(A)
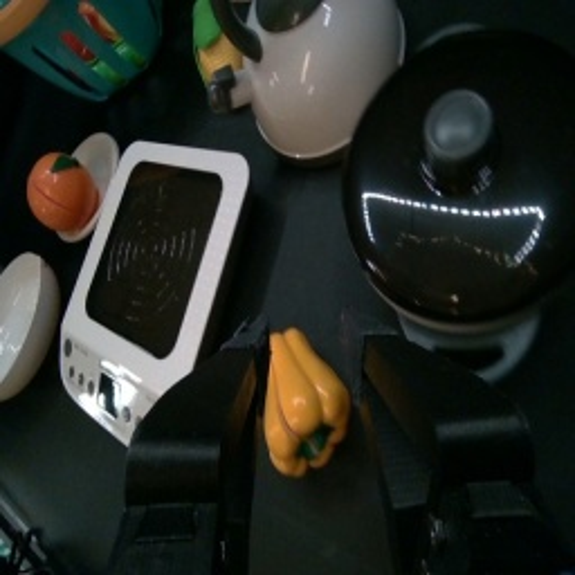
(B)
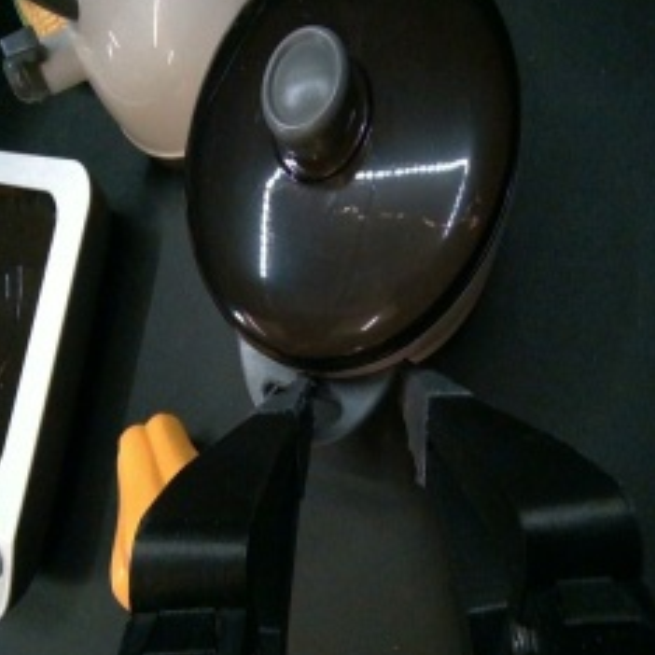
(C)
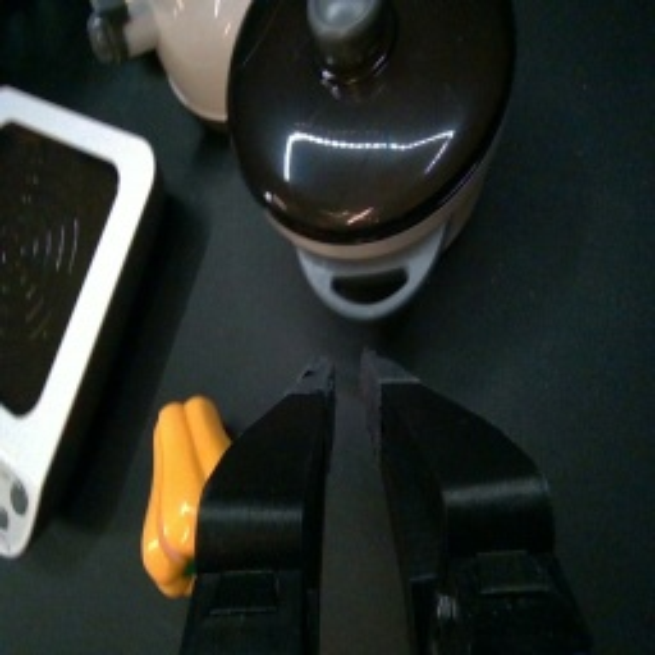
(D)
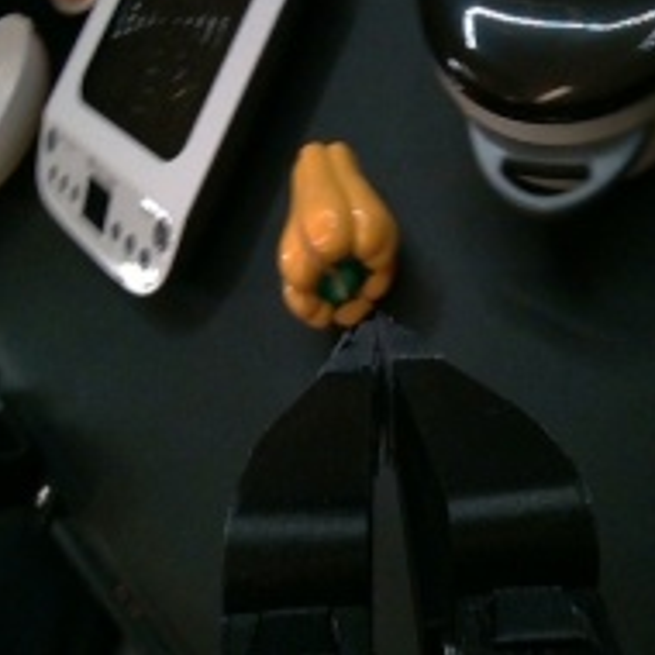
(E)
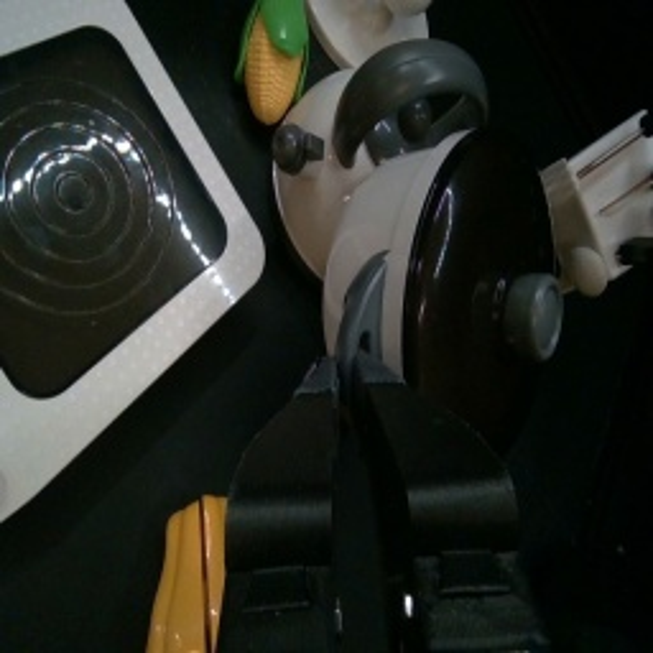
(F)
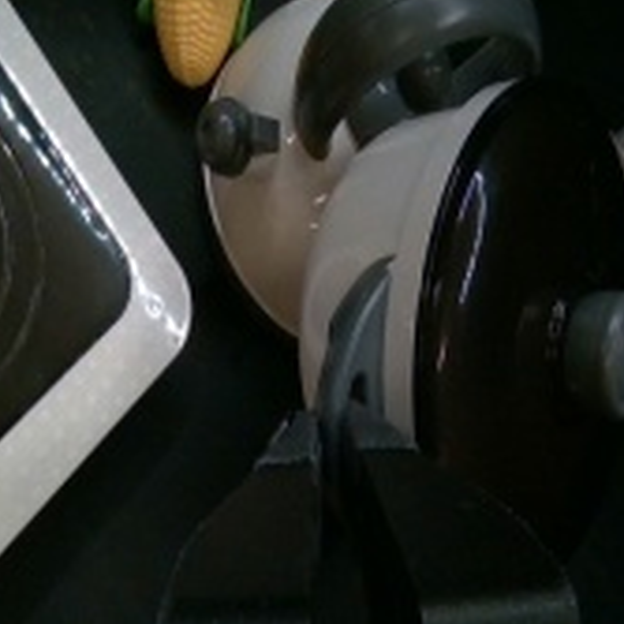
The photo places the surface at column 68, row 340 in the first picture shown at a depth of 11.9 inches.
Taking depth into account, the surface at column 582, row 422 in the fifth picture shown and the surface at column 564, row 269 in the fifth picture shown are 6.5 inches apart.
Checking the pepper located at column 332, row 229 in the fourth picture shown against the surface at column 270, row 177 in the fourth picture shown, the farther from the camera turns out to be the surface at column 270, row 177 in the fourth picture shown.
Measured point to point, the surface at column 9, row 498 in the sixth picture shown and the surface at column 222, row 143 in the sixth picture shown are 4.2 inches apart.
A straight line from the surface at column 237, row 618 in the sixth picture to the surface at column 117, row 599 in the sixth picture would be 6.3 inches long.
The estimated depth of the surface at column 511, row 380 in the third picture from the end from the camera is 8.5 inches.
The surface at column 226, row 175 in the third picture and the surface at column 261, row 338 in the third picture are 3.2 inches apart.
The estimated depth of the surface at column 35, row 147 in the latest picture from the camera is 7.9 inches.
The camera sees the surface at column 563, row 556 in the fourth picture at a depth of 2.8 inches.
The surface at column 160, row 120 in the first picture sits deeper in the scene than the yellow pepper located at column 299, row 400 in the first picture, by 7.3 inches.
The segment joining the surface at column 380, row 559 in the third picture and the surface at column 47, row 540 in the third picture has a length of 7.5 inches.
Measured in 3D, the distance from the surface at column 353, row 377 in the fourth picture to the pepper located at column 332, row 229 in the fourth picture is 4.5 inches.
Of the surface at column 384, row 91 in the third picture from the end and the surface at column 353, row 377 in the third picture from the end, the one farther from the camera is the surface at column 384, row 91 in the third picture from the end.
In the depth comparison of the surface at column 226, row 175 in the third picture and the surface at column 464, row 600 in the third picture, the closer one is the surface at column 464, row 600 in the third picture.
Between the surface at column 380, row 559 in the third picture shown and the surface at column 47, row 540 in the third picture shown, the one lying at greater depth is the surface at column 47, row 540 in the third picture shown.
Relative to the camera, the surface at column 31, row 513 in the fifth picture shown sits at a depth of 7.3 inches.
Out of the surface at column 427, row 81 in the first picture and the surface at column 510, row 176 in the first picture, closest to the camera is the surface at column 510, row 176 in the first picture.
